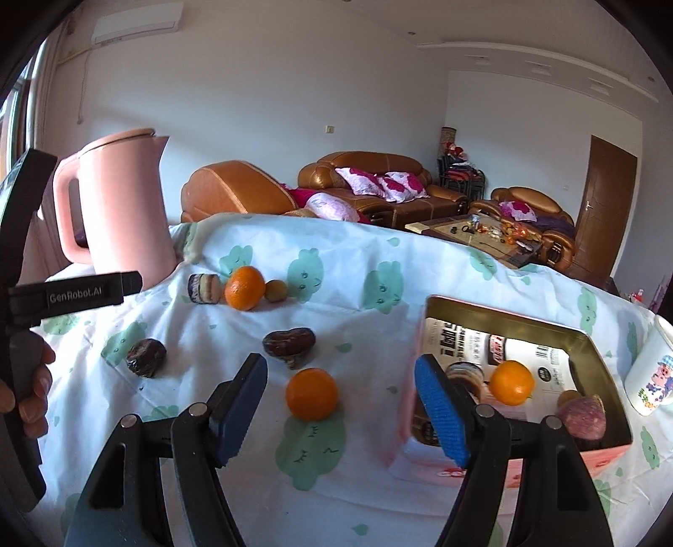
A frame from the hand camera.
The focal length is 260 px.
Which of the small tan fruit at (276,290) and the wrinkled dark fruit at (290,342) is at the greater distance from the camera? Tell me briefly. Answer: Looks like the small tan fruit.
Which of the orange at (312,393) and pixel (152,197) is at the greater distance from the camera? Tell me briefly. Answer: Looks like pixel (152,197).
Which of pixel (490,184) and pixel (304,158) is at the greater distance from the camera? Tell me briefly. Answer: Looks like pixel (490,184).
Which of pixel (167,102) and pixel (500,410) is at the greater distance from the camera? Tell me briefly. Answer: Looks like pixel (167,102).
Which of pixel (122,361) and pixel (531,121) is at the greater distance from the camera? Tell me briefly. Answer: Looks like pixel (531,121).
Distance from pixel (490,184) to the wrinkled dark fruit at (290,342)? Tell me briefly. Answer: Best guess: 4509 mm.
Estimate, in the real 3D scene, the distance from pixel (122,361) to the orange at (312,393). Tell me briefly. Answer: I'd say 184 mm.
